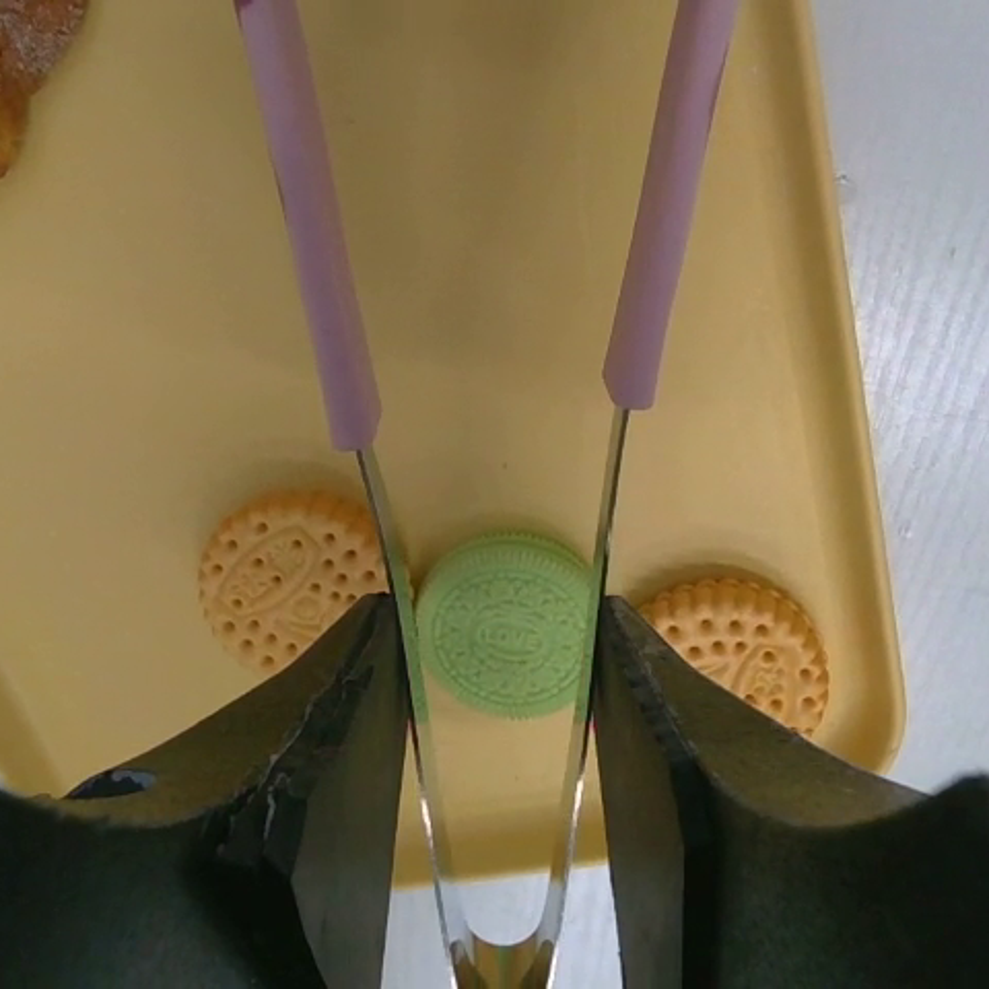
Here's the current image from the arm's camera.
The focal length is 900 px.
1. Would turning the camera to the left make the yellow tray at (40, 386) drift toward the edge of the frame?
No.
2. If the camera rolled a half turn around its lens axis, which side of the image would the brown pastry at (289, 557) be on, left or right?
Right.
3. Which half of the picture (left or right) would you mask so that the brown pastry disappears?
Left.
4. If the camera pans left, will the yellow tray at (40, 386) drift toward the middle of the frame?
Yes.
